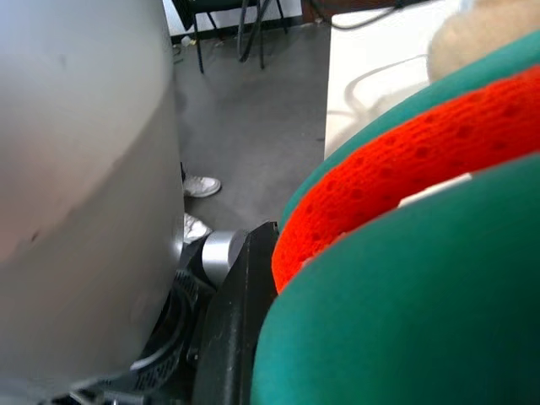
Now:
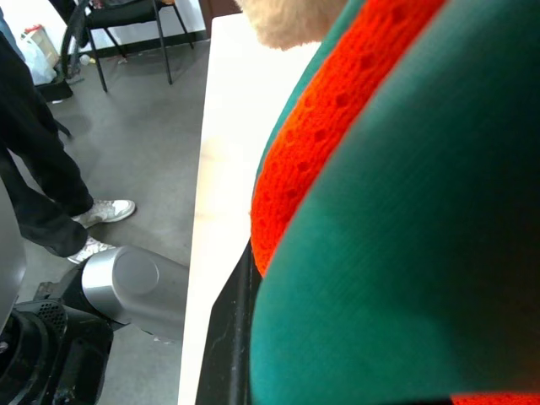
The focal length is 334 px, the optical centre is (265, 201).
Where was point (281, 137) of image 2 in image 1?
moved
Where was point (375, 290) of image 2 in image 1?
out of view
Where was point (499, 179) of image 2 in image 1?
out of view
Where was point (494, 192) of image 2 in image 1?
out of view
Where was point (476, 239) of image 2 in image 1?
out of view
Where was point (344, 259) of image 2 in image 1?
out of view
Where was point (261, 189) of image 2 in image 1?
moved
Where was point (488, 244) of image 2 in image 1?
out of view
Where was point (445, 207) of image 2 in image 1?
out of view
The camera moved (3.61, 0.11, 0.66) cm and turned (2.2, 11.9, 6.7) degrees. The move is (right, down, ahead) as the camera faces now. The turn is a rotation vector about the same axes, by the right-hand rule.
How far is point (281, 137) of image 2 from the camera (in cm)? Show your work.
Match in image 1: it moved, so can't triangulate
Depth ≈ 5.6 cm
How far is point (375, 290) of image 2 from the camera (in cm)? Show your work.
Match in image 1: out of view, so can't triangulate
Depth ≈ 5.3 cm
